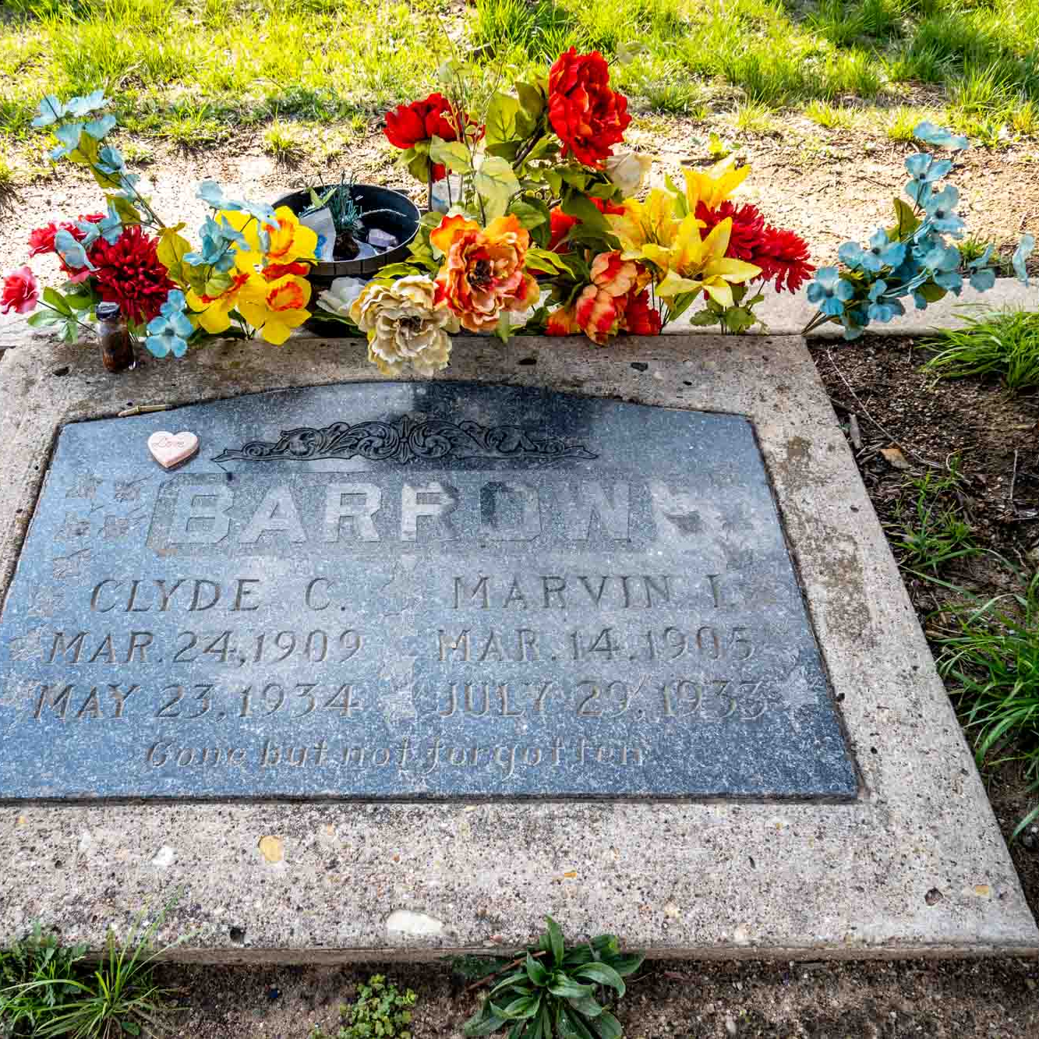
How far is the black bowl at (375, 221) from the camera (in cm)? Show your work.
Endpoints: (273, 206), (416, 206)
True size ≈ 36.3 cm
Size in pixels = 416 - 273 = 143 px
Focal length ≈ 1020 px
Depth = focal length · true size / size in pixels = 1020 · 36.3 / 143 = 258.9 cm
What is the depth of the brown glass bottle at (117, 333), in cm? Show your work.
Endpoints: (109, 302), (120, 372)
True size ≈ 16.3 cm
Size in pixels = √((120 - 109)² + (372 - 302)²) = 71 px
Depth = focal length · true size / size in pixels = 1020 · 16.3 / 71 = 234.2 cm
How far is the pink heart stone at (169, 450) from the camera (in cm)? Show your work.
Endpoints: (146, 444), (199, 444)
True size ≈ 11.3 cm
Size in pixels = 199 - 146 = 53 px
Depth = focal length · true size / size in pixels = 1020 · 11.3 / 53 = 217.5 cm
